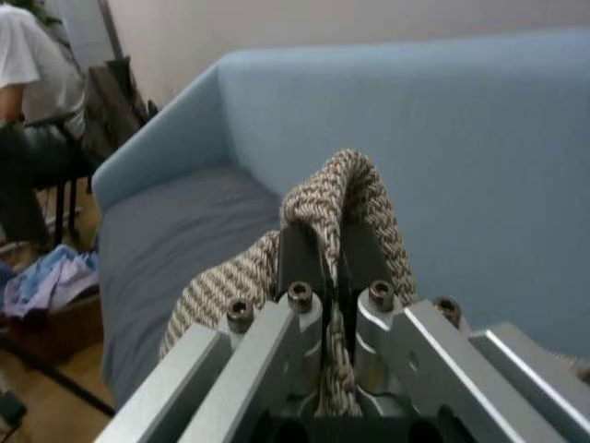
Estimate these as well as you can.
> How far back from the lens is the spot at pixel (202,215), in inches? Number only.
37.6
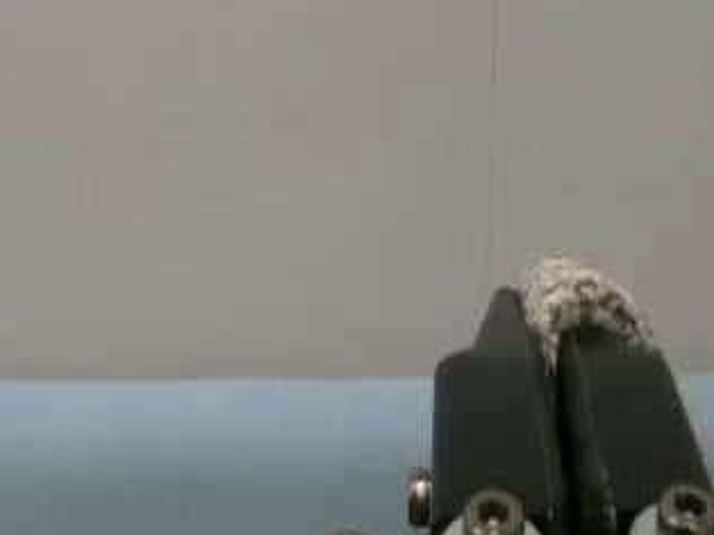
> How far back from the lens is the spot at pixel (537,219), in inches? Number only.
27.6
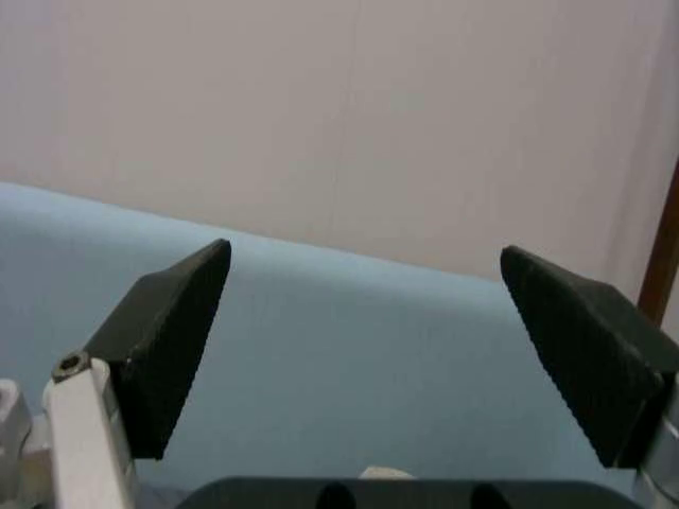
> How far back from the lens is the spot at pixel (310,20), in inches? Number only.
28.3
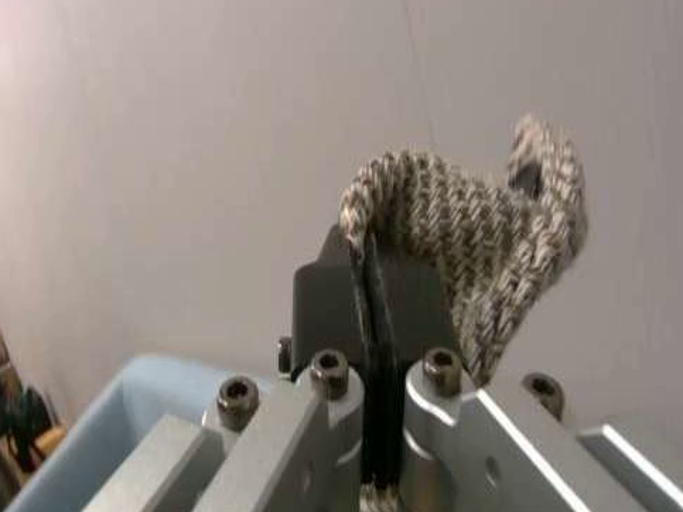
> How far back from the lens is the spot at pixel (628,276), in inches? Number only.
19.3
